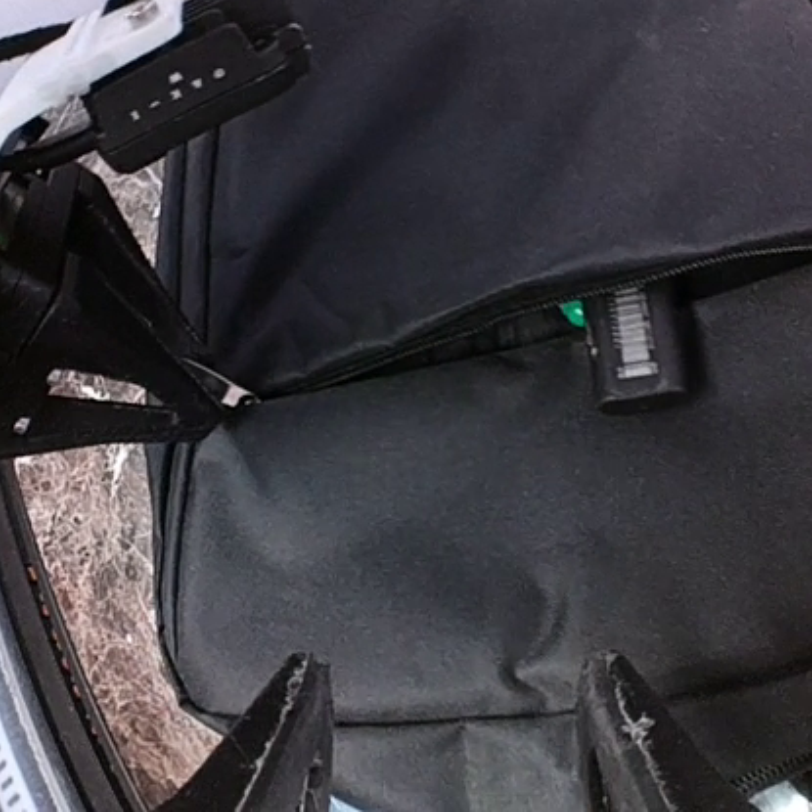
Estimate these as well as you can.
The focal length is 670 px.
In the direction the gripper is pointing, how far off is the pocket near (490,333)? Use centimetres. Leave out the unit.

11.6

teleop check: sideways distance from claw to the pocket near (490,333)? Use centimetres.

right 1.0

